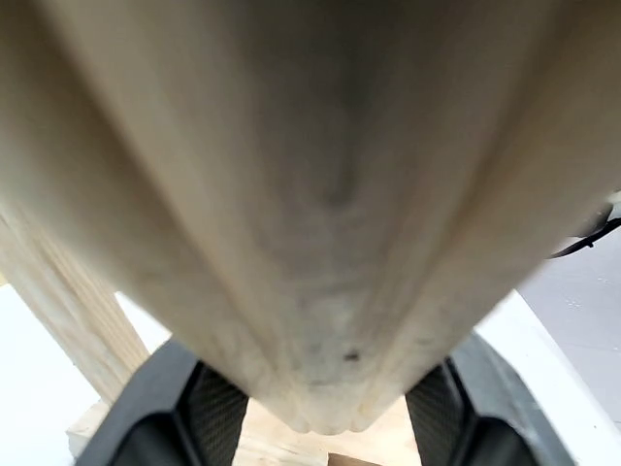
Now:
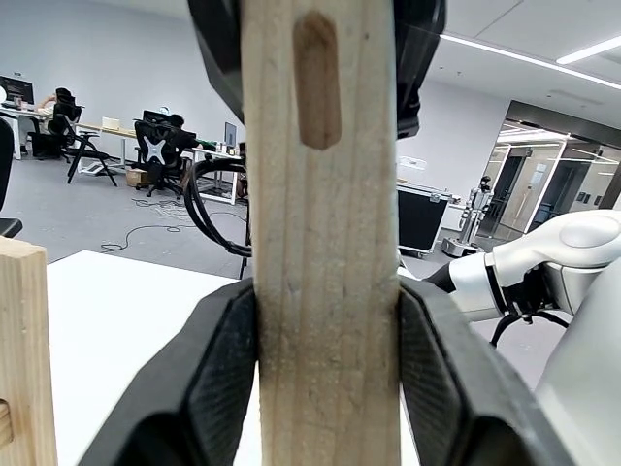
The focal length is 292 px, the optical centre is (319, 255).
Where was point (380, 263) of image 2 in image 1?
moved
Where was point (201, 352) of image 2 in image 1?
on the gripper
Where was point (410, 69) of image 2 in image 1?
moved
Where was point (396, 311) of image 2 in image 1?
on the gripper
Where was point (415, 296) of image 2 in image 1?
on the gripper
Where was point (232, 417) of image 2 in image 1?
on the gripper
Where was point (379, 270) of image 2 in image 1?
moved
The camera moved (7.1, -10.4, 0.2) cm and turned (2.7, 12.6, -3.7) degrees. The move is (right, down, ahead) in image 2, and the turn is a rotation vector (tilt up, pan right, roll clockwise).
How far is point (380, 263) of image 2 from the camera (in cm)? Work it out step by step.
Match in image 1: it moved, so can't triangulate
Depth by eye ≈ 7.9 cm
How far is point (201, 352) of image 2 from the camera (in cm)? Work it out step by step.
Match in image 1: it moves with the camera, so can't triangulate
Depth by eye ≈ 5.9 cm
